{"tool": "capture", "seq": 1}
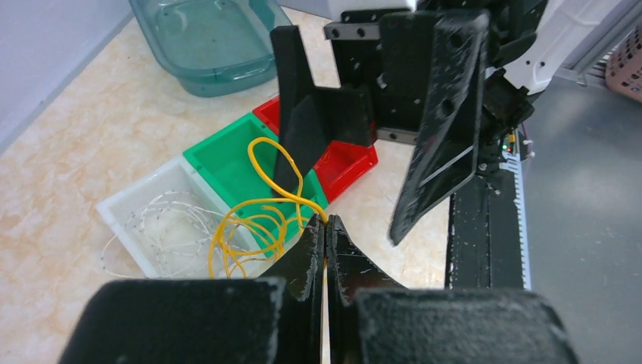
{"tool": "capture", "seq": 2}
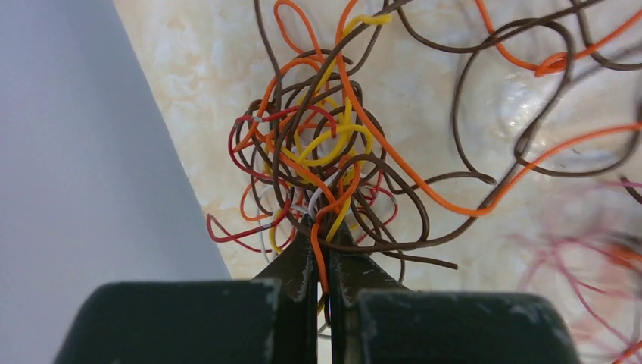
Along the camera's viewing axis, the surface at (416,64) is 12.7 centimeters out.
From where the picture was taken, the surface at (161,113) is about 19.0 centimeters away.
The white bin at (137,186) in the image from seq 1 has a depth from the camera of 41.7 centimeters.
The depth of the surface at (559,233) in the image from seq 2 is 12.9 centimeters.
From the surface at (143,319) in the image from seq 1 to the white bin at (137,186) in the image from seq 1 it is 44.6 centimeters.
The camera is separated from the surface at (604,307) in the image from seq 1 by 50.0 centimeters.
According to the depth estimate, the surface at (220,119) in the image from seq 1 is 58.3 centimeters from the camera.
